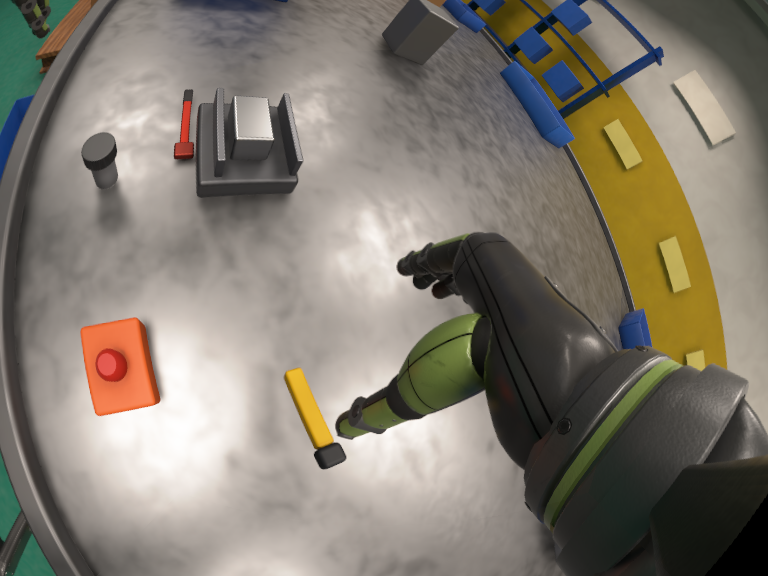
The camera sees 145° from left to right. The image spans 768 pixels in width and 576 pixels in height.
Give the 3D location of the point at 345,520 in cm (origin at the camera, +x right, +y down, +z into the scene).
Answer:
(-5.6, 34.1, 35.0)

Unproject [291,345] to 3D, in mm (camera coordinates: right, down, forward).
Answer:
(-128, 79, 399)

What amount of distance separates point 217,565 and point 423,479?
0.35 m

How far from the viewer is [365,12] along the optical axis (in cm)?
89.2

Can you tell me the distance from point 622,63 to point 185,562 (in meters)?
5.68

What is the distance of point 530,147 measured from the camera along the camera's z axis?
4.214ft

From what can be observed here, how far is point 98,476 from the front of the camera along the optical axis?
0.638ft

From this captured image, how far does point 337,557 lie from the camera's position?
1.049 feet

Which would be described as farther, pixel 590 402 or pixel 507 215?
pixel 507 215

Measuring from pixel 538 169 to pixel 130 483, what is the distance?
165.0cm

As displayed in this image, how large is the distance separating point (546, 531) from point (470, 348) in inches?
36.86

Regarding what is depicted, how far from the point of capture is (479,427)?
544 millimetres

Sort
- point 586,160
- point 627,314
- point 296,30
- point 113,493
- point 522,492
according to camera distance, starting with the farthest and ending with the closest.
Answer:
point 586,160
point 627,314
point 296,30
point 522,492
point 113,493

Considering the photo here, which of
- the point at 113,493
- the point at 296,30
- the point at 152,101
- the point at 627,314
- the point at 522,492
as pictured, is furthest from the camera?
the point at 627,314

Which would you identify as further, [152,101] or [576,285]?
[576,285]

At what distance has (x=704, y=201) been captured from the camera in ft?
7.18

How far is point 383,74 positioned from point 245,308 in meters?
0.79

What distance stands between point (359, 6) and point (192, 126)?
1.07m

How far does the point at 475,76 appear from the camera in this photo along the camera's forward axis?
4.093 feet

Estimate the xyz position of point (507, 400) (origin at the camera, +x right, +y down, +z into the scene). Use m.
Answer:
(0.033, 0.030, 0.073)

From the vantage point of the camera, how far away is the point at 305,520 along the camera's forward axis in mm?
322

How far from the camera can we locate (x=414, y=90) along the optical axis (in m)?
0.82

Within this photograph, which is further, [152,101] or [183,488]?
[152,101]
